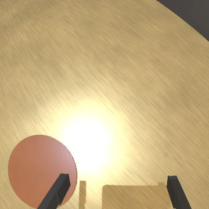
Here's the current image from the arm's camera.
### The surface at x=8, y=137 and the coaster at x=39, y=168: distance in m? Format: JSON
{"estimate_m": 0.062}

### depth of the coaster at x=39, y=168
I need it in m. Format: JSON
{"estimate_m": 0.184}

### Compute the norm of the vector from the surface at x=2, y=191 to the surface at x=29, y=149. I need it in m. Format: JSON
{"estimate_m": 0.074}

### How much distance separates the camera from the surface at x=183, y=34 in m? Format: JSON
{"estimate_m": 0.270}

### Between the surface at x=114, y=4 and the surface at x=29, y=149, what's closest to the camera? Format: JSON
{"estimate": "surface at x=29, y=149"}

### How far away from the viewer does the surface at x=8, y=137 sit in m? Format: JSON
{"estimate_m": 0.201}

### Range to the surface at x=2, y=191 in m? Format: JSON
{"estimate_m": 0.175}

